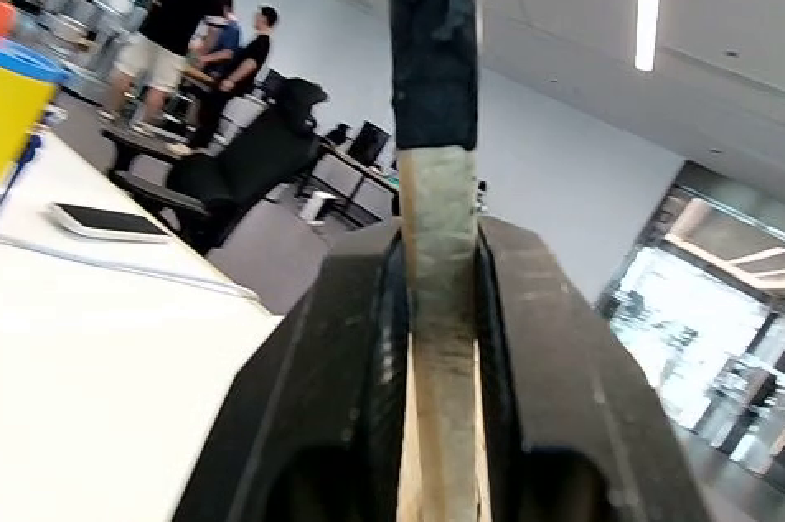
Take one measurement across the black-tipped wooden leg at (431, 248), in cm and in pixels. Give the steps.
True size ≈ 1.2 cm
Opposite edges: (404, 249), (475, 247)
Size in the image = sqrt((475 - 404)^2 + (249 - 247)^2) = 71 px
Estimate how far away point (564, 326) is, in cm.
6.3
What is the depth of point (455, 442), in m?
0.092
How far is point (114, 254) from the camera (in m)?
0.655
